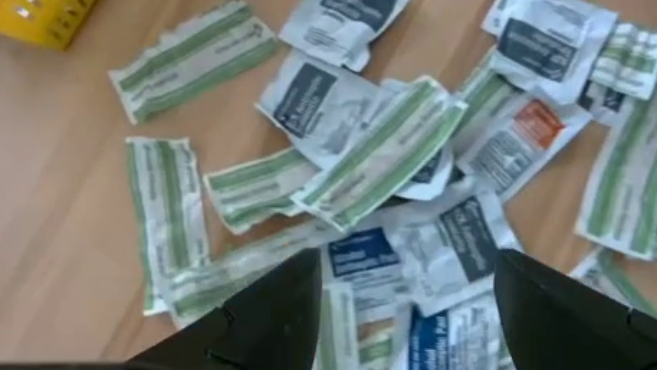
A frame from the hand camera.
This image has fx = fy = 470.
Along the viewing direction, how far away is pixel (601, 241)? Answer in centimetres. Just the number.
20.2
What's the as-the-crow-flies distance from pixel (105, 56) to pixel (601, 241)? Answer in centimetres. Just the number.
26.3
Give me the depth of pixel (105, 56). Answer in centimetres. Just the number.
25.4
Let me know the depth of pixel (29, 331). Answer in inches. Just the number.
9.3
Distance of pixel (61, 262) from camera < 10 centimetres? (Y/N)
N
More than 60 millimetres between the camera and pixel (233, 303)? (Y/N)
Y
